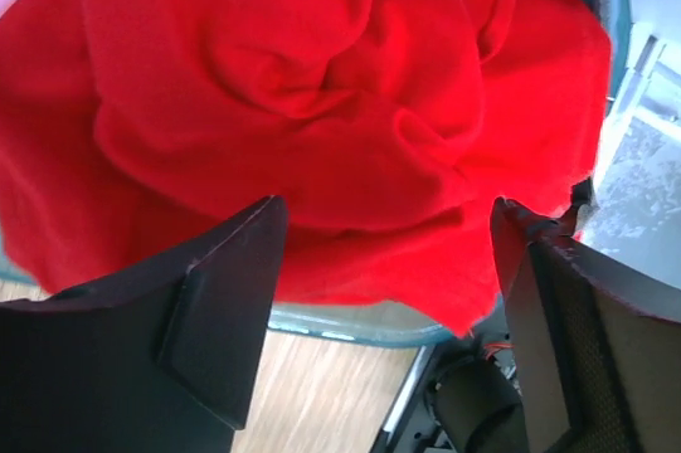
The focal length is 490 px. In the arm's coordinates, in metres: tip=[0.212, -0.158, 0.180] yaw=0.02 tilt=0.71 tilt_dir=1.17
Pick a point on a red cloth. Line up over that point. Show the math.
Red cloth: at (348, 34)
Where the gripper would land: (358, 184)
Offset right in the image ≈ -0.004 m
Offset up in the image ≈ 0.053 m
Image right, in the arm's axes = (cos(yaw), sin(yaw)) = (cos(0.02), sin(0.02)) = (1.000, 0.020)
Image up, in the arm's axes = (-sin(yaw), cos(yaw)) = (-0.020, 1.000)
Move = offset right × image right + offset up × image up = -0.004 × (1.000, 0.020) + 0.053 × (-0.020, 1.000) = (-0.005, 0.053) m
New position = tip + move = (0.212, -0.158) + (-0.005, 0.053) = (0.207, -0.105) m
Distance to move = √((-0.005)² + 0.053²) = 0.053 m
Already lined up (within 0.02 m)? 0.053 ≥ 0.02, so no
